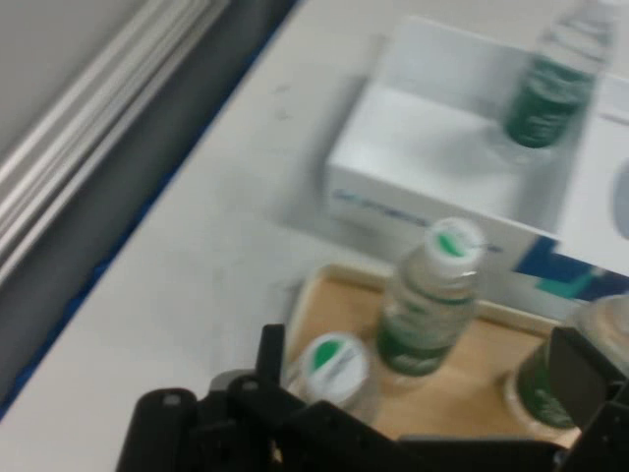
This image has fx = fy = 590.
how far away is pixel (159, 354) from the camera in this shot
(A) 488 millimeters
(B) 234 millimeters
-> A
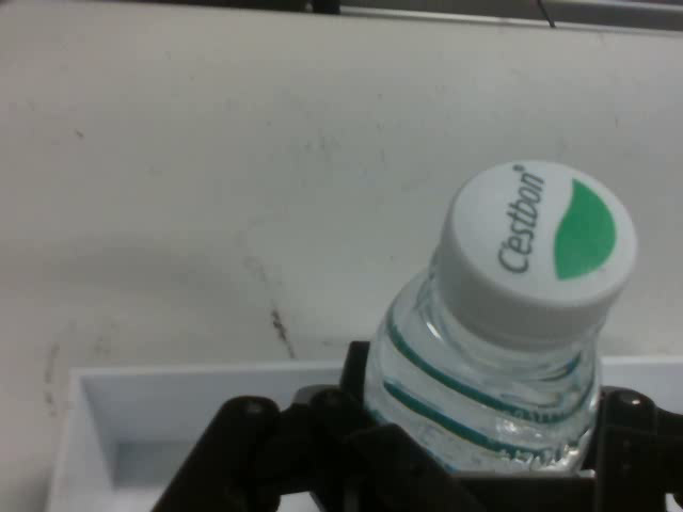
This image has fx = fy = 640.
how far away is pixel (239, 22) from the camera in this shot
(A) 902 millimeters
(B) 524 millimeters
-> B
